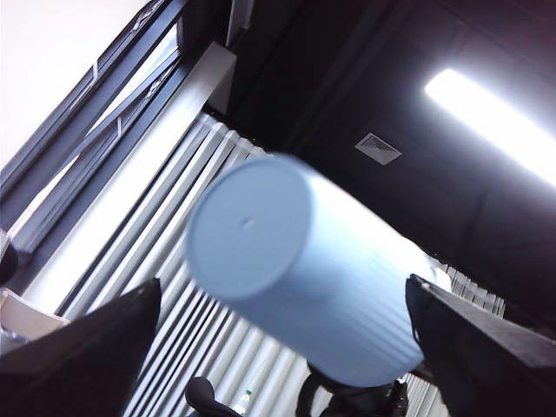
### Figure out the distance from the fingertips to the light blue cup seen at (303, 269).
1.4 centimeters, roughly.

